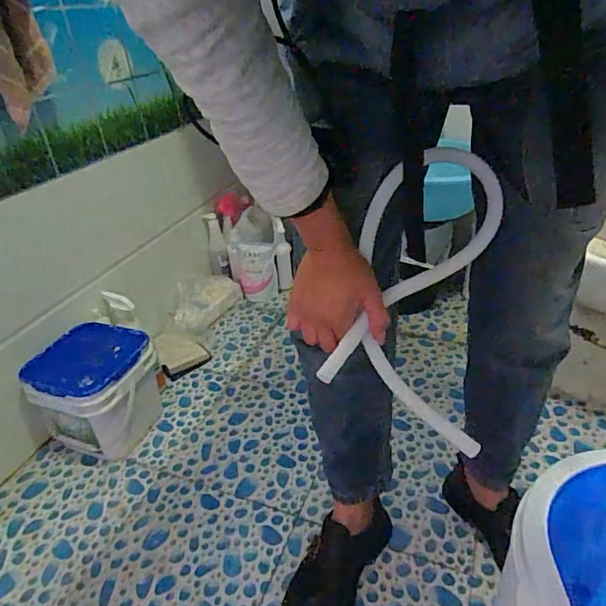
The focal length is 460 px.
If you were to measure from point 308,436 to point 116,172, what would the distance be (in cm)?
83.6

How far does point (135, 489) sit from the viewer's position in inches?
36.85

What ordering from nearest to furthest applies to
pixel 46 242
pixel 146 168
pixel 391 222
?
pixel 391 222 < pixel 46 242 < pixel 146 168

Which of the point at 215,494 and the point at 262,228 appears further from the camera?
the point at 262,228

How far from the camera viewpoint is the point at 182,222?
1.433m

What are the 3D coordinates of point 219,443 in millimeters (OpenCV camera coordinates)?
(-185, 312, 1023)

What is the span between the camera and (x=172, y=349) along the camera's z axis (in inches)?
51.31

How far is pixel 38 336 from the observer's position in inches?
40.66

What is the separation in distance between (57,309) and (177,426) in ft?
1.286

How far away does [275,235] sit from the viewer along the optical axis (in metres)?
1.488

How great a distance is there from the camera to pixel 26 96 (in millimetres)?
863

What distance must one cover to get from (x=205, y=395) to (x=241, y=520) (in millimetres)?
368

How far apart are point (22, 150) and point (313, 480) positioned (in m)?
0.882

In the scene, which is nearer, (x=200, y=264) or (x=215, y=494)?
(x=215, y=494)

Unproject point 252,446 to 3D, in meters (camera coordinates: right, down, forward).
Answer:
(-0.111, 0.313, 1.008)

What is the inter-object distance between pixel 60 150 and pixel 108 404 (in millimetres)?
565

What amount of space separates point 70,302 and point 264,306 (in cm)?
57.6

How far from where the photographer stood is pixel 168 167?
137.1cm

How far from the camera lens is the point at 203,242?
4.955 ft

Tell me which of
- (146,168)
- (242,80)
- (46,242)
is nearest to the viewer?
(242,80)

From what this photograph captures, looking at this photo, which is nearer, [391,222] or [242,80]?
[242,80]

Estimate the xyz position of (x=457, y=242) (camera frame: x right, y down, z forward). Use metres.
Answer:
(0.175, -0.068, 0.523)

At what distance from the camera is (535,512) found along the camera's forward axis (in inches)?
15.10
